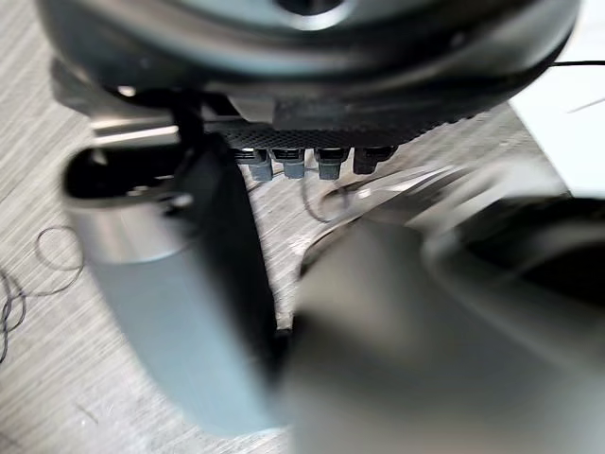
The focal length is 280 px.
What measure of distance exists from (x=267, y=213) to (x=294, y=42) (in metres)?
0.593

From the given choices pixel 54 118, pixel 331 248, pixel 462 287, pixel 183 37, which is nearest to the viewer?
pixel 183 37

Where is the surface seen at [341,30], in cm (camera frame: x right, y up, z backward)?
(0.5, 2.9, -4.2)

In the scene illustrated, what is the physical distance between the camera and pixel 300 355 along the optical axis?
0.073m

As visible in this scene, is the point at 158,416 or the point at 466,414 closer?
the point at 466,414

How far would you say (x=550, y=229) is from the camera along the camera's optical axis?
0.051 meters

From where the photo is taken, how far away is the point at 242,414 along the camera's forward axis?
0.070m

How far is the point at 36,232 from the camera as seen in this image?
2.221 feet

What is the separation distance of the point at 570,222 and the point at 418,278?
0.029 m

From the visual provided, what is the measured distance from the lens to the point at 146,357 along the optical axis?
0.189 feet

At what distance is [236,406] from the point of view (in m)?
0.068

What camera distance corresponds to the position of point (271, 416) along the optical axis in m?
0.072

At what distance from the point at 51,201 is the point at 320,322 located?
0.839 meters

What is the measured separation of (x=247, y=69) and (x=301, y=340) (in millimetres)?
62

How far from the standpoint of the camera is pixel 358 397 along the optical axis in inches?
2.28

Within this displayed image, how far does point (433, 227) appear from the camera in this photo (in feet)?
0.244

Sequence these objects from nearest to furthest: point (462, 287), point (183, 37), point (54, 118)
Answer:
point (183, 37) → point (462, 287) → point (54, 118)

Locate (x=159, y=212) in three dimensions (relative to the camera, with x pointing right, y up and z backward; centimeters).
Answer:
(-2.3, 0.3, -4.5)

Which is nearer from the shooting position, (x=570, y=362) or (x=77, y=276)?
(x=570, y=362)

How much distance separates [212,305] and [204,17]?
0.046 meters

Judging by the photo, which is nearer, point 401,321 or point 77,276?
point 401,321

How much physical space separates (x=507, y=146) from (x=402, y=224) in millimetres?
702

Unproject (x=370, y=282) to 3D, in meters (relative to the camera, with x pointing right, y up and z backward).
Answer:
(0.016, -0.013, -0.071)
